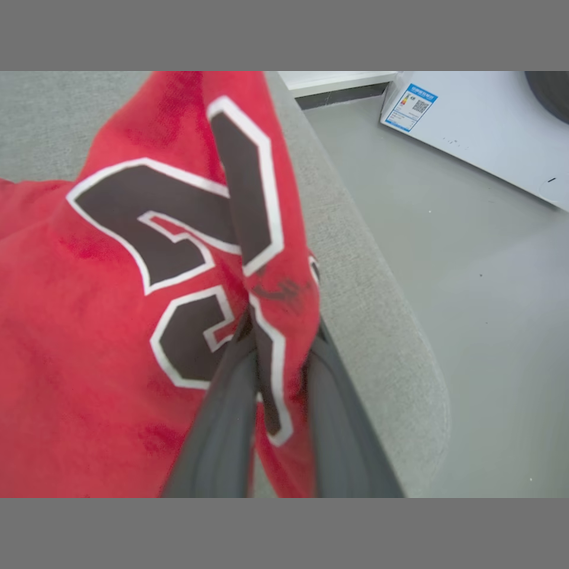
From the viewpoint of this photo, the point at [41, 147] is 6.5 inches away.
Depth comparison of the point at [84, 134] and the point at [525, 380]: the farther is the point at [525, 380].
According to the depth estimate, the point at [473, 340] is 24.2 inches from the camera.
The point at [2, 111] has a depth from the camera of 6.6 inches.
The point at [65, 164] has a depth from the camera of 6.5 inches.
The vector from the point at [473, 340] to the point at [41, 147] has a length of 29.0 inches.
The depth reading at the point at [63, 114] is 7.0 inches.
